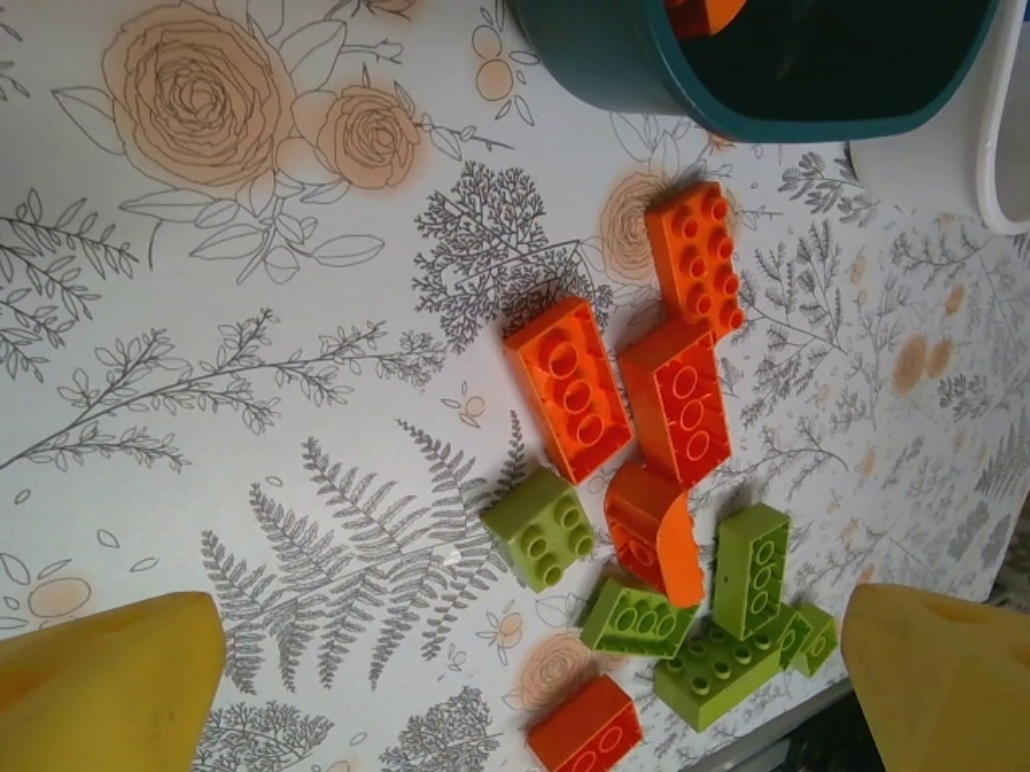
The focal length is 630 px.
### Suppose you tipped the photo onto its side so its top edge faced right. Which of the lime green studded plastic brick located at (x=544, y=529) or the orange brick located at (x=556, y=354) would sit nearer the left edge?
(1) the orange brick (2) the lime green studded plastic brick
2

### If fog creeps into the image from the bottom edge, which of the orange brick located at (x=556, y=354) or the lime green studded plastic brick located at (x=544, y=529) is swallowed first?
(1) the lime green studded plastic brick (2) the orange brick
1

